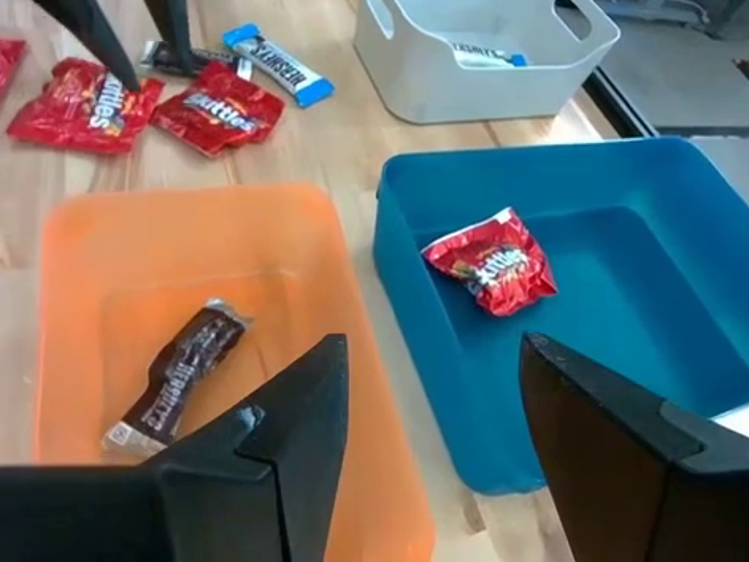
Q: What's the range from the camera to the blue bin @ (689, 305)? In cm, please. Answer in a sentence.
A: From the lens, the blue bin @ (689, 305) is about 37.4 cm away.
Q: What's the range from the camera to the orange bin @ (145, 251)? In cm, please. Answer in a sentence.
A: From the lens, the orange bin @ (145, 251) is about 26.4 cm away.
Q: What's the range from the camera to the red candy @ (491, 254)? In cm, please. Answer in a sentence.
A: From the lens, the red candy @ (491, 254) is about 33.4 cm away.
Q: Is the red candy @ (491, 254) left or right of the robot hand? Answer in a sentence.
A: Relative to my fingers, the red candy @ (491, 254) is on my right.
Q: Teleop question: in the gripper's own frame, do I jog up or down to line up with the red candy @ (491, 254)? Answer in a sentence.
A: In gripper coordinates, the vertical direction toward the red candy @ (491, 254) is down.
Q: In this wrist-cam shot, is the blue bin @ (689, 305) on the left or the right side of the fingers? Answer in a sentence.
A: Relative to the gripper, the blue bin @ (689, 305) is on the right.
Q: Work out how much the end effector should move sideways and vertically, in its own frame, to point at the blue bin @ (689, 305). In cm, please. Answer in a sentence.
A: Aligning the claw with the blue bin @ (689, 305) in the gripper's own frame takes 19.9 cm to the right and 9.8 cm down.
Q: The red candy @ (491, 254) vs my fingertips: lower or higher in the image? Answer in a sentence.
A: The red candy @ (491, 254) is higher in the image.
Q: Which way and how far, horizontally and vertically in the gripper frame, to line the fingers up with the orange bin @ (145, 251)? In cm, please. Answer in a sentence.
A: Aligning the claw with the orange bin @ (145, 251) in the tool frame takes 14.2 cm to the left and 2.7 cm down.
